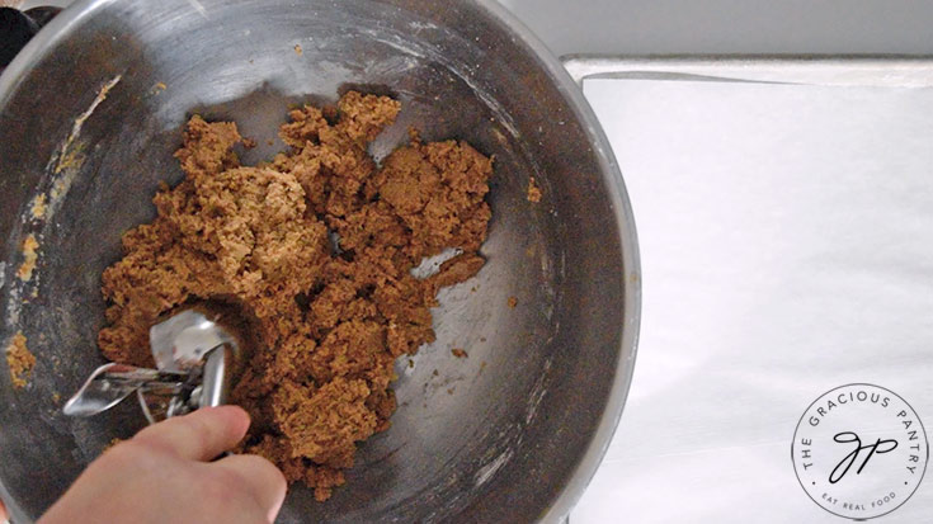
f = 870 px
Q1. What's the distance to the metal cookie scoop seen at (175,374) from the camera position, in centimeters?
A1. 30.5

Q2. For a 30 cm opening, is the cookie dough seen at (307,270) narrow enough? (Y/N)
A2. Y.

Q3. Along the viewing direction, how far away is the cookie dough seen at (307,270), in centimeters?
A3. 32.4

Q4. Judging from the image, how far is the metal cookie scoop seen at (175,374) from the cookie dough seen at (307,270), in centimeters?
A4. 5.9

